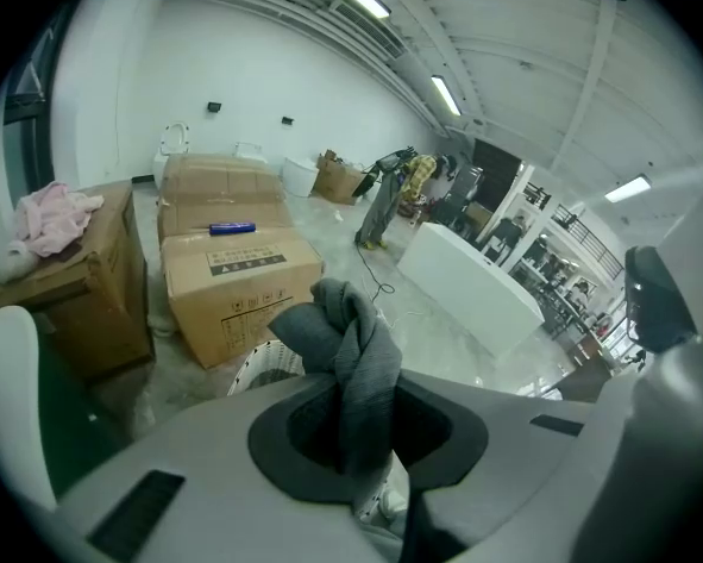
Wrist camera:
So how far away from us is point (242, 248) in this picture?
Roughly 60.2 centimetres from the viewpoint.
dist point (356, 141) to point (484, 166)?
About 347.2 centimetres.
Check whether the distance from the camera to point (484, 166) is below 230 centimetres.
No
